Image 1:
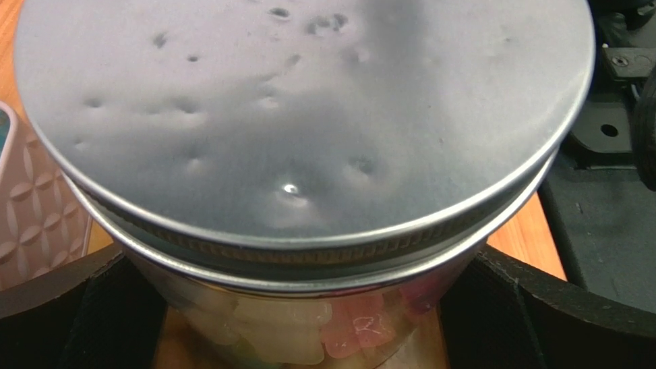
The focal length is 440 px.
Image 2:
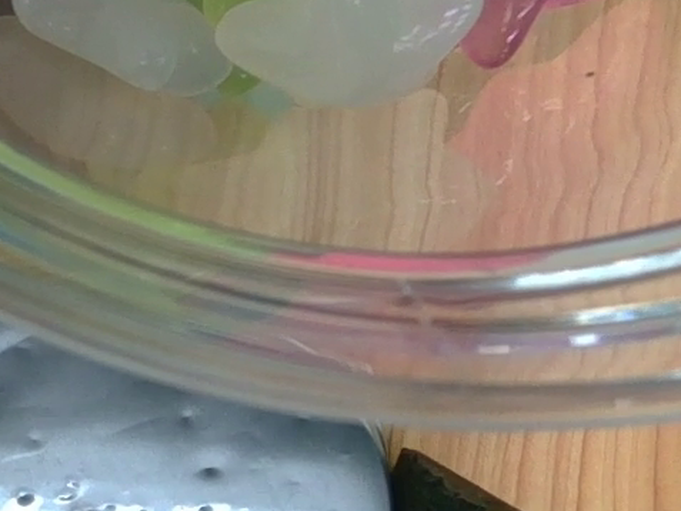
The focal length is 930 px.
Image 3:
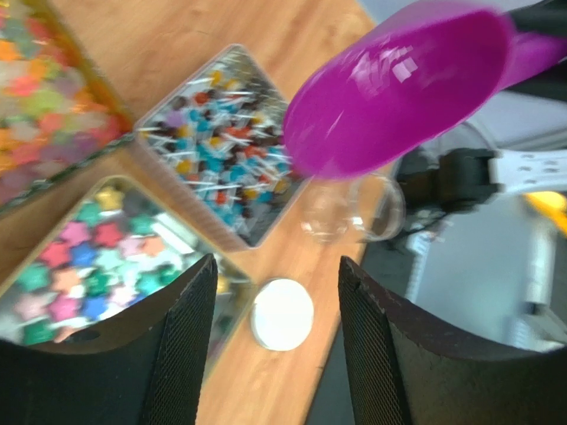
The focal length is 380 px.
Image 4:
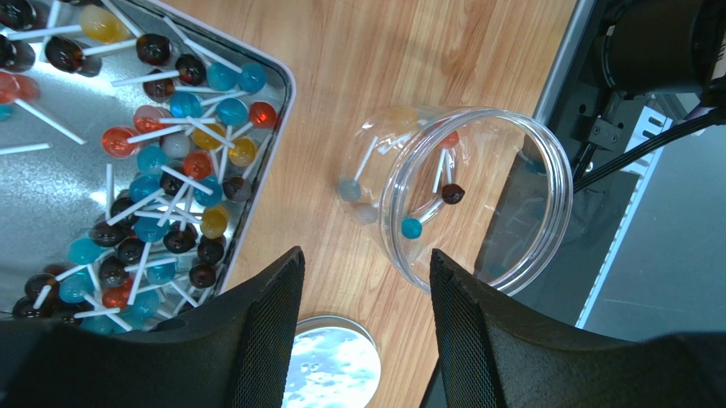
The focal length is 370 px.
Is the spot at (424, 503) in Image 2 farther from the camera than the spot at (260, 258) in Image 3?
No.
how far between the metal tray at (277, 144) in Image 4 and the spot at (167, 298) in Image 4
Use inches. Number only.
4.2
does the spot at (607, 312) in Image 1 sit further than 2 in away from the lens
Yes.
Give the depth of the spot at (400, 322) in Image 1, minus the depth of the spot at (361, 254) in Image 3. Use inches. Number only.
-19.0
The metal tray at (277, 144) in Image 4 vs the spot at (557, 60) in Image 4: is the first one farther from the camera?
No.
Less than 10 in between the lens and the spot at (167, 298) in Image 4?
Yes.
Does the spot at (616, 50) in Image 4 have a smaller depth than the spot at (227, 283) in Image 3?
Yes.
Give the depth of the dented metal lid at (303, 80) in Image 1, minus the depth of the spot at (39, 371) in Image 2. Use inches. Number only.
-2.4
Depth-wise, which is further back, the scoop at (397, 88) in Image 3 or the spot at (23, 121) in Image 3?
spot at (23, 121) in Image 3
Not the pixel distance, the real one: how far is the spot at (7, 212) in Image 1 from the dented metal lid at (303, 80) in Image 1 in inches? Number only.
3.6
